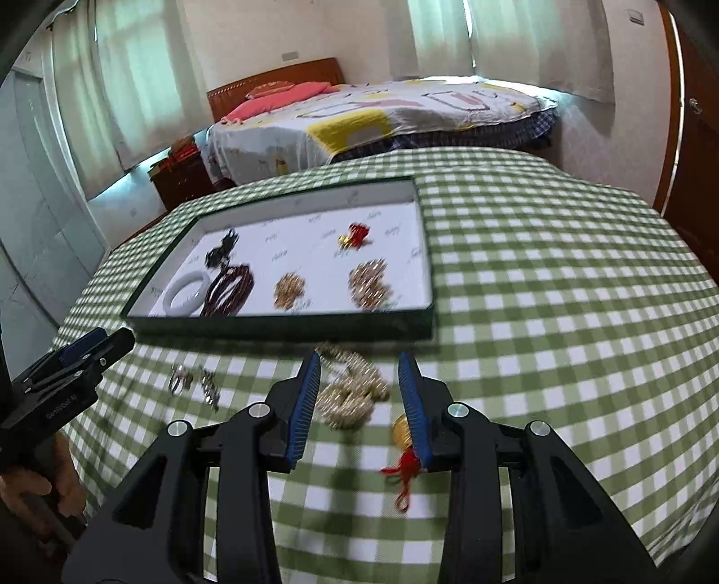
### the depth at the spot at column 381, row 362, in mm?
The depth is 186 mm.

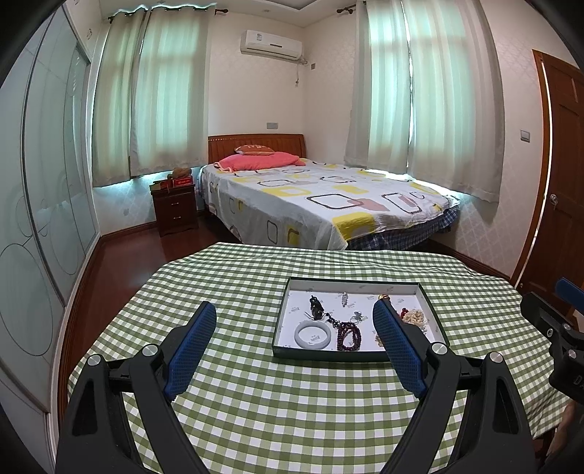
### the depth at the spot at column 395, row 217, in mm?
The depth is 985 mm.

